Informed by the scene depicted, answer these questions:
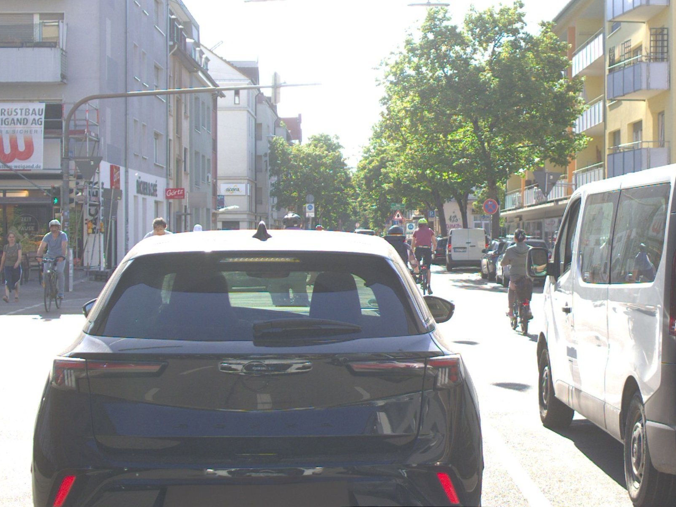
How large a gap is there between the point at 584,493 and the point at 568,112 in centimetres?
4821

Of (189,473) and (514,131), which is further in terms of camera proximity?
(514,131)

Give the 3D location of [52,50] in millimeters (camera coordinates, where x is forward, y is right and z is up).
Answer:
(45606, -8979, 6351)

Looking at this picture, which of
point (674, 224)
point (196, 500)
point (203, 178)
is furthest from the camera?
point (203, 178)

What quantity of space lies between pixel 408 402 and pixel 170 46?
55.9 m

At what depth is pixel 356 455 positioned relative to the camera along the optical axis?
17.4ft

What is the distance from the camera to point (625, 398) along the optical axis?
8601 millimetres

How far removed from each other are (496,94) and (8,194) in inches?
713

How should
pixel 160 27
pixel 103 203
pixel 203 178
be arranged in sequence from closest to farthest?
pixel 103 203 < pixel 160 27 < pixel 203 178

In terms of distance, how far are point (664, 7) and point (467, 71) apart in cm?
944

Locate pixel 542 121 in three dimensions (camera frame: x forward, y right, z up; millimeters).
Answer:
(53123, 7504, 4819)

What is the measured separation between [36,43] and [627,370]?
129 feet

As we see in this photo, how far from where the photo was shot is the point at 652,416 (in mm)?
8006

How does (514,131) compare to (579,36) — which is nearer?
(514,131)

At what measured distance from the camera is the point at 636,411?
27.4ft

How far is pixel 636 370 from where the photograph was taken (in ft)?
27.7

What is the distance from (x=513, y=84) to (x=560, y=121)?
11.7 ft

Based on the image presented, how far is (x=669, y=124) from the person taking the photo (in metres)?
49.8

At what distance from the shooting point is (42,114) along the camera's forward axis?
44434 mm

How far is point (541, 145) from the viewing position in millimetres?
59790

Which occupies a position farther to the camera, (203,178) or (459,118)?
(203,178)

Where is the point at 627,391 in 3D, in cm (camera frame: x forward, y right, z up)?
(865, 173, -82)

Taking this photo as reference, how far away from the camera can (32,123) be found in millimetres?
44475
